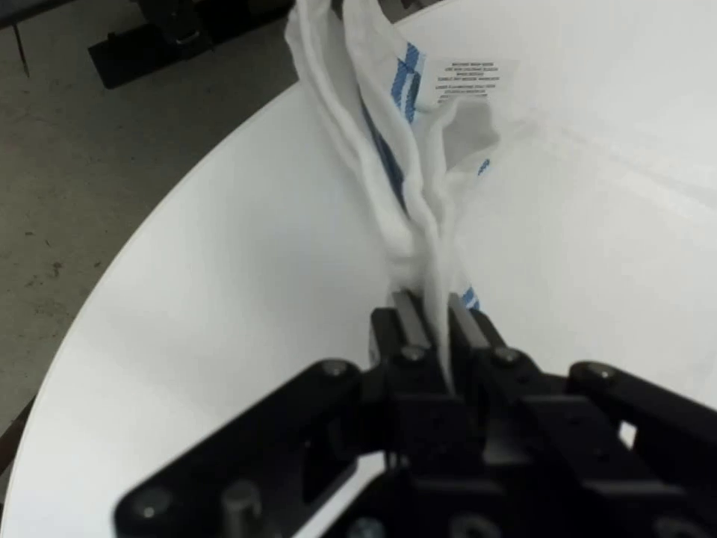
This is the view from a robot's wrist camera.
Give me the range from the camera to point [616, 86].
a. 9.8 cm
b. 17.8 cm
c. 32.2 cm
c

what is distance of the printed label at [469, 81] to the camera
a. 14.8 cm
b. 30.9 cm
b

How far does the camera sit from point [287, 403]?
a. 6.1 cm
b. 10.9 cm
b

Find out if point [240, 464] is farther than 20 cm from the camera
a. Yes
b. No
b

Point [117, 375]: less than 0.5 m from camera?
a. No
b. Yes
b

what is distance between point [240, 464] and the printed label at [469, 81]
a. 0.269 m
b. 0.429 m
a

